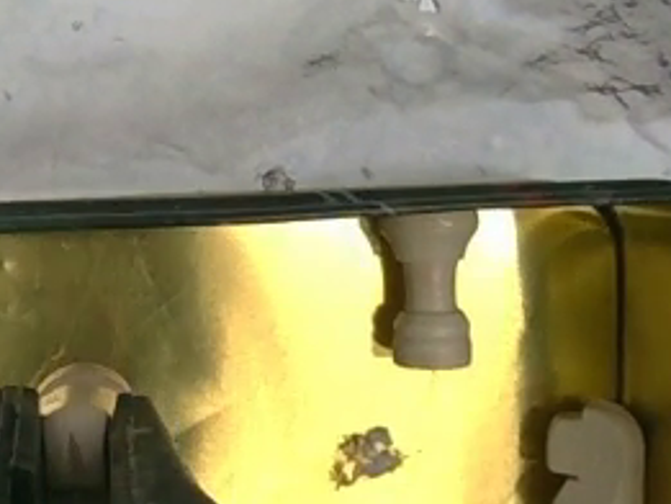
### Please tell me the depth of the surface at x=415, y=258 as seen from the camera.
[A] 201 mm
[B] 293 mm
A

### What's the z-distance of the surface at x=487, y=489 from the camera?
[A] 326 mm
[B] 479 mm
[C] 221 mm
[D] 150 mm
C

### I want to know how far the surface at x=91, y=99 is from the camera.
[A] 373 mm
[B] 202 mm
B

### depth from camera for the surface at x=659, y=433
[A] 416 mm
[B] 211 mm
B

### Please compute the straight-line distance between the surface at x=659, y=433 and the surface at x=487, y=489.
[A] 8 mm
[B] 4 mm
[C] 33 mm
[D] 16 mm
C

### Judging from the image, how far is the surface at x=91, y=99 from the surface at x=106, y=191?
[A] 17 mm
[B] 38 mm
A

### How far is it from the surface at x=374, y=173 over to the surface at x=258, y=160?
22 mm

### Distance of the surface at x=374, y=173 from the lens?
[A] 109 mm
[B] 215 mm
B

